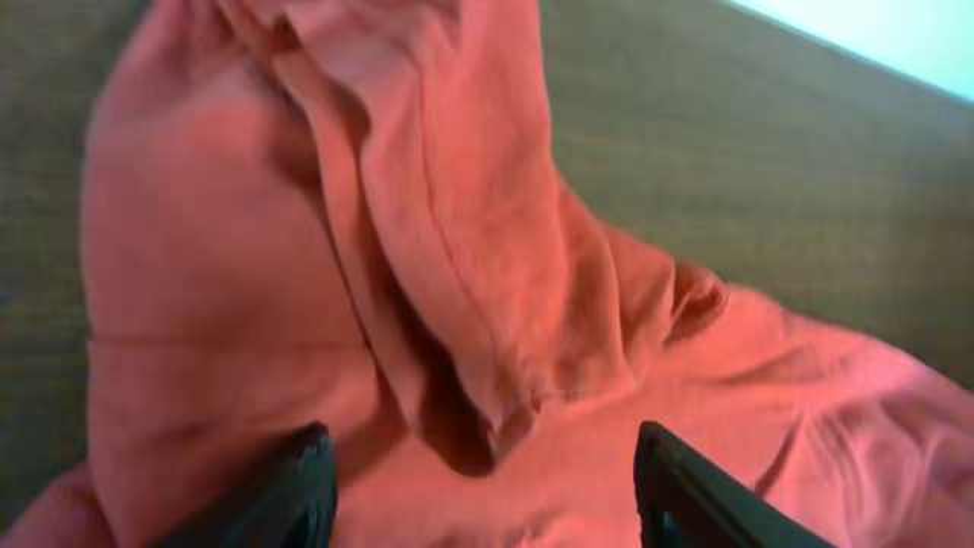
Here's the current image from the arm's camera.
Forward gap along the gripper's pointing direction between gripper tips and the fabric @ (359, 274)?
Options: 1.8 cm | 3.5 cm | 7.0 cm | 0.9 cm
3.5 cm

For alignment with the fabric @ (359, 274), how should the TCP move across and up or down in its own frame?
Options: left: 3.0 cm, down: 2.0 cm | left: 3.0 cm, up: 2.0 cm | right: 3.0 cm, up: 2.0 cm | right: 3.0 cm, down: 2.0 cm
left: 3.0 cm, up: 2.0 cm

